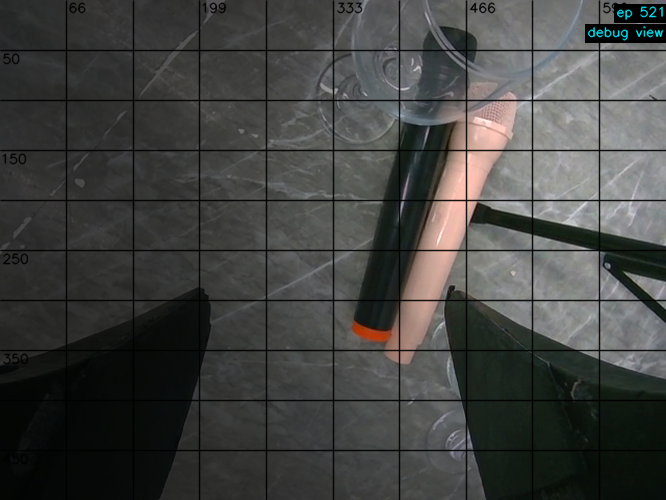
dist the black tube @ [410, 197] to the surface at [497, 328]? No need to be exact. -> ~0.22 m
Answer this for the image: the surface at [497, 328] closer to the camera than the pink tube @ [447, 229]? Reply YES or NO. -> YES
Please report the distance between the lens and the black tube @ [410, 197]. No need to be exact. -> ~0.31 m
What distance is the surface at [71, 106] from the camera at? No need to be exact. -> ~0.29 m
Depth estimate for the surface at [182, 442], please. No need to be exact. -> ~0.34 m
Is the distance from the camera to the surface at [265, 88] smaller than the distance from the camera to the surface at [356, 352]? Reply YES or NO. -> YES
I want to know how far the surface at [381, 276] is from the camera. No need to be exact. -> ~0.32 m
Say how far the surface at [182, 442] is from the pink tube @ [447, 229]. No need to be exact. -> ~0.28 m
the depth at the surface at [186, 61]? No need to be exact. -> ~0.30 m
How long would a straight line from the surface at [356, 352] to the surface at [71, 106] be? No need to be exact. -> ~0.29 m
